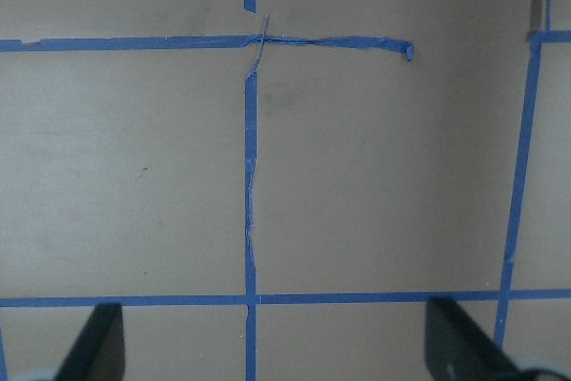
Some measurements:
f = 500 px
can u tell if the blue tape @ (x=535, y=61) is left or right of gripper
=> Right
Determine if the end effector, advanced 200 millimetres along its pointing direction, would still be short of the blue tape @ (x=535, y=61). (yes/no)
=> Yes
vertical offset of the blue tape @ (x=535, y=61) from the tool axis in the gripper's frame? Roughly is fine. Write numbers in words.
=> Ninety millimetres up
